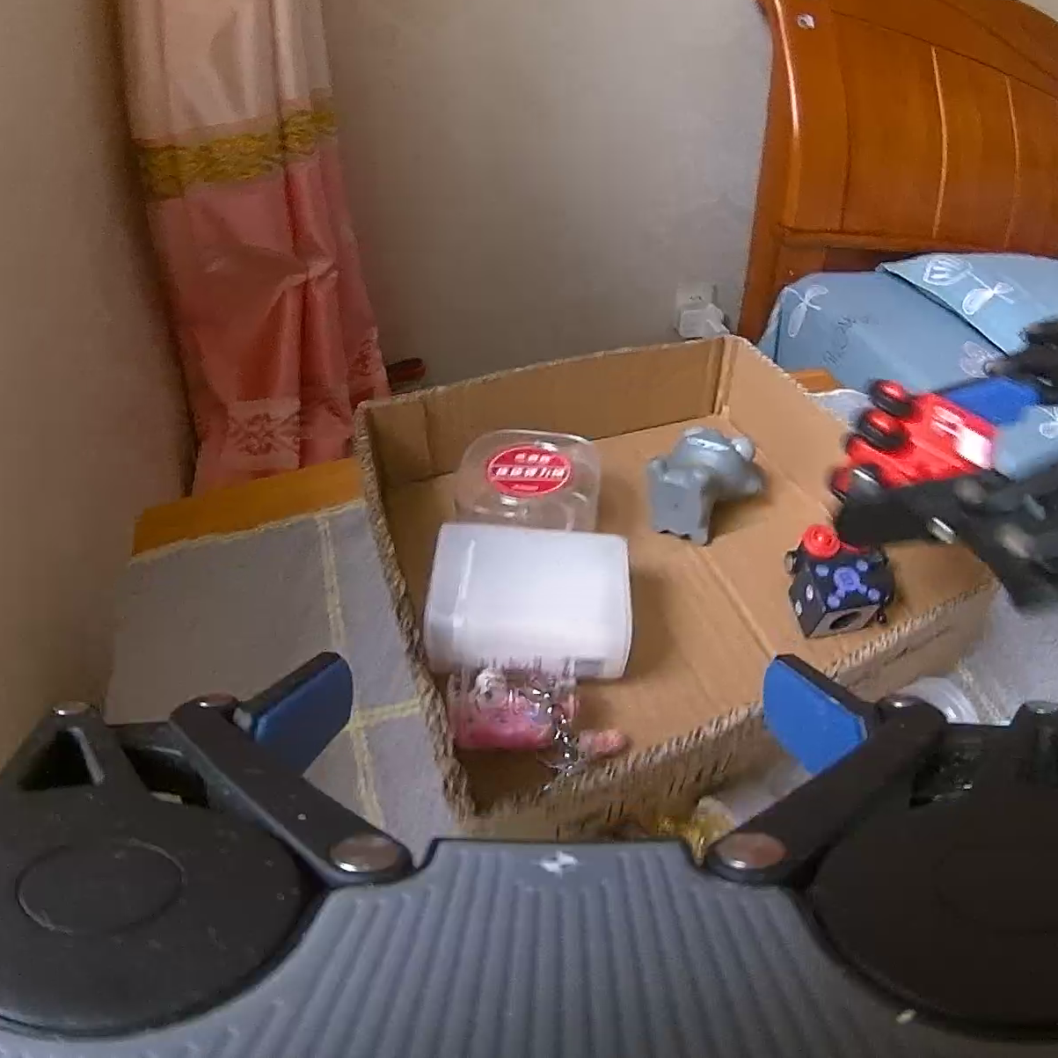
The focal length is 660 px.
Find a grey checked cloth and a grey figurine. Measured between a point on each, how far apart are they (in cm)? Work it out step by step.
Grey checked cloth: pixel (232, 601), depth: about 32.4 cm
Grey figurine: pixel (698, 478), depth: about 32.1 cm
Difference in the image plane: about 25.5 cm
Depth difference = 32.4 - 32.1 = 0.3 cm
Distance = sqrt(difference in the image plane^2 + depth difference^2) = sqrt(25.5^2 + 0.3^2) = 25.5 cm
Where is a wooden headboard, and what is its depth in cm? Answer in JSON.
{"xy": [962, 135], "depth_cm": 91.5}
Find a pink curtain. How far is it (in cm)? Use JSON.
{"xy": [259, 267], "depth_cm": 61.1}
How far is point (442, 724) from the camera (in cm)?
19.7
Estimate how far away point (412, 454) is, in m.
0.374
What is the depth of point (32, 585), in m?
0.299
